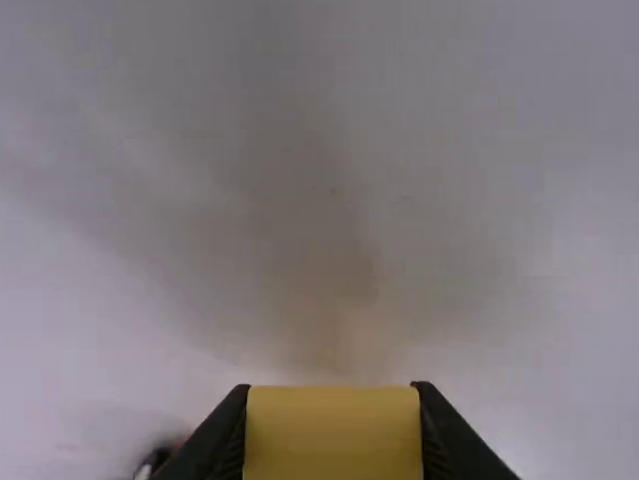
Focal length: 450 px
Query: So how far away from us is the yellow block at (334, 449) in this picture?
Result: I'd say 3.2 inches.
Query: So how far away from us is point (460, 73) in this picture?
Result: I'd say 2.8 inches.
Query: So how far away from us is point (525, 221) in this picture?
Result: I'd say 3.5 inches.
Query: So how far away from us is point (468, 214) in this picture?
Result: I'd say 3.5 inches.
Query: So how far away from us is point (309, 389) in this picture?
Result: I'd say 3.5 inches.
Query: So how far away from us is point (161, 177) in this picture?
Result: I'd say 3.5 inches.
